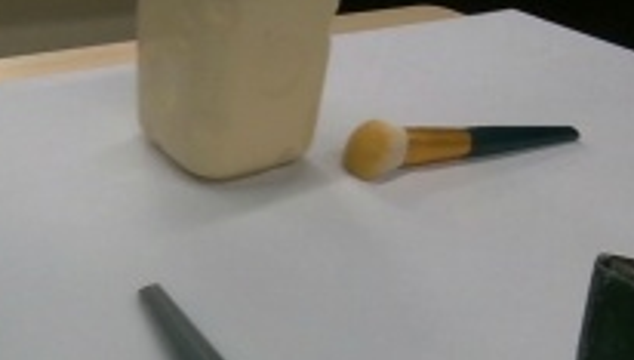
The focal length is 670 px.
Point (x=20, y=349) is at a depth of 9 inches.
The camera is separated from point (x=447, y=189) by 15 inches.
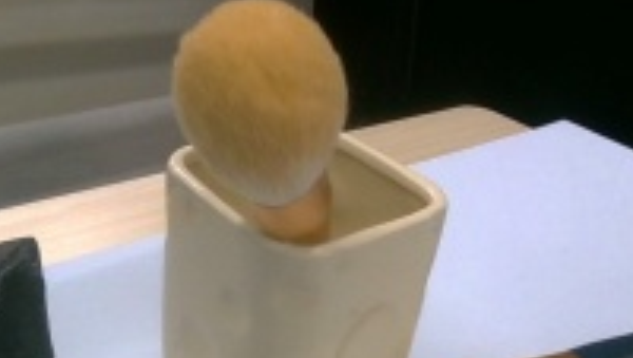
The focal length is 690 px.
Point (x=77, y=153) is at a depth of 68 inches.
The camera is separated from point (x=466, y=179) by 20 inches.
